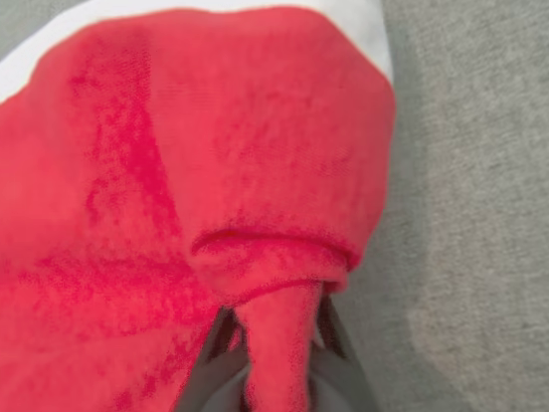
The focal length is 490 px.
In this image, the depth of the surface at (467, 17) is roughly 126 mm.
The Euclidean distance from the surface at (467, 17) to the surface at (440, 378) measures 87 mm.
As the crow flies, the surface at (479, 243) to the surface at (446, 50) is 49 mm.
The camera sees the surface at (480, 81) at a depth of 120 mm.
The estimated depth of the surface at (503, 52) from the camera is 120 mm.
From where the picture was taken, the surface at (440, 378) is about 106 mm away.
